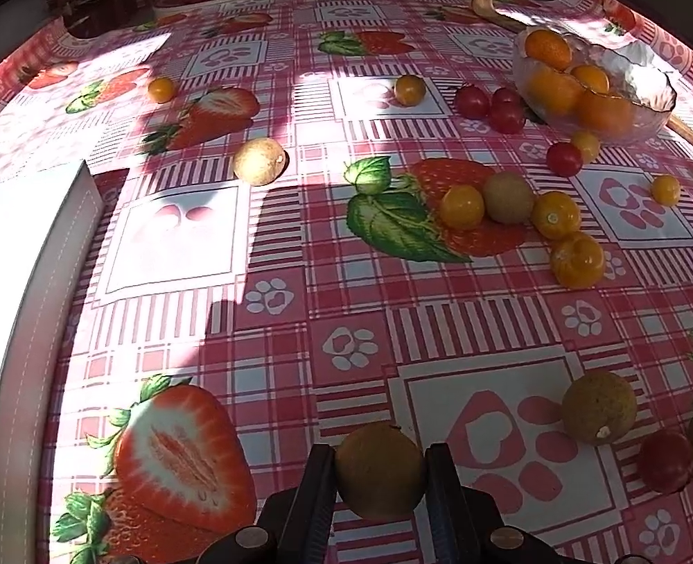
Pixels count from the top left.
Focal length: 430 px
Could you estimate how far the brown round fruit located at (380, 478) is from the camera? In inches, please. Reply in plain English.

In this image, the depth of the brown round fruit located at (380, 478) is roughly 4 inches.

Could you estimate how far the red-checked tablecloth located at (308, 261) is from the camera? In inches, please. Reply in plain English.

In this image, the depth of the red-checked tablecloth located at (308, 261) is roughly 7 inches.

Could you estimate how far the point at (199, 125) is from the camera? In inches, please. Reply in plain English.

In this image, the depth of the point at (199, 125) is roughly 10 inches.

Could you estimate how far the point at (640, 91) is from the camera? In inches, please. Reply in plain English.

In this image, the depth of the point at (640, 91) is roughly 10 inches.

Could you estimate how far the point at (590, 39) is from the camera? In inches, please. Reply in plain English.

In this image, the depth of the point at (590, 39) is roughly 17 inches.

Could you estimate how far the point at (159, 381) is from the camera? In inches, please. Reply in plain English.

In this image, the depth of the point at (159, 381) is roughly 6 inches.

